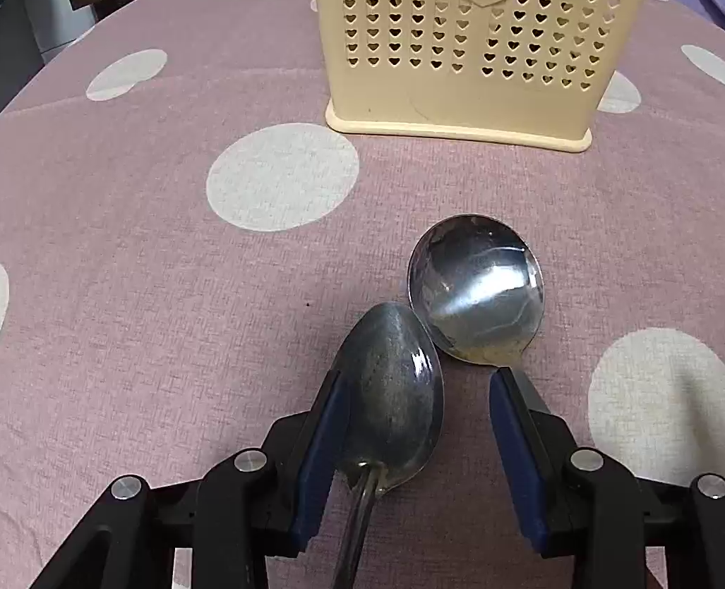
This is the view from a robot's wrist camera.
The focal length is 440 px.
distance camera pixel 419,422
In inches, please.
4.4

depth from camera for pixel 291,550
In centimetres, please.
7.0

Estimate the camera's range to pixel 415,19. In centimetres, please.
14.6

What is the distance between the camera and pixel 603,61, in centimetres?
14.1

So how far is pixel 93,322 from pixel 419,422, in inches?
5.3

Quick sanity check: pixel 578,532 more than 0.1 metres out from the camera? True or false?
False

